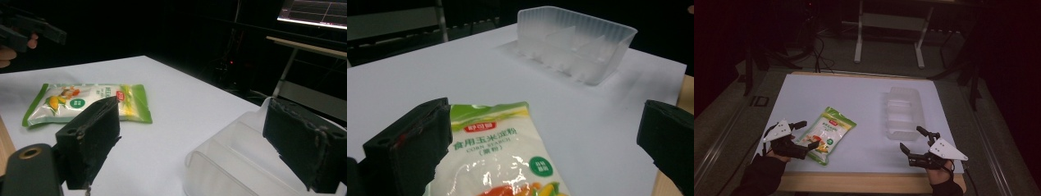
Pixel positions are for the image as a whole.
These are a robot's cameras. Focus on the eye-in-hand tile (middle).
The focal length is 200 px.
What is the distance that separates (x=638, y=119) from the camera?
0.308 meters

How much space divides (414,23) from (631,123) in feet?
5.949

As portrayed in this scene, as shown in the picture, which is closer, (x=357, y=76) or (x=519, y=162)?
(x=519, y=162)

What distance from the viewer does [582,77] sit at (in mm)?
383

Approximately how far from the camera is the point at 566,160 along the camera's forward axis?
238 millimetres

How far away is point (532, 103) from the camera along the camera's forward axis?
32.5 cm

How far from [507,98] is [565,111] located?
0.097 meters

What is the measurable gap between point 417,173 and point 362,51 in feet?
7.361

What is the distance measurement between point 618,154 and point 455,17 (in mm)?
2558

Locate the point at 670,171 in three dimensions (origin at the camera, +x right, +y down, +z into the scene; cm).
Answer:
(5.7, 2.8, 7.1)

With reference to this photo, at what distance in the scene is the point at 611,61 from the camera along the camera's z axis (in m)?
0.355

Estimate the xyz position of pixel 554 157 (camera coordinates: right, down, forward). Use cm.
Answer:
(4.3, 7.5, 24.1)

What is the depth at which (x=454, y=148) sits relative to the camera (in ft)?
0.682

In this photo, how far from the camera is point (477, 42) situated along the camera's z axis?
512 mm

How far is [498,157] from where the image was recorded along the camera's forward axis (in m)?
0.194

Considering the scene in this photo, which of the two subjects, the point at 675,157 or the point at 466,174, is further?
the point at 466,174

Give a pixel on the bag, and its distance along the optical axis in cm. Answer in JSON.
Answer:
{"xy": [501, 163], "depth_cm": 19.0}
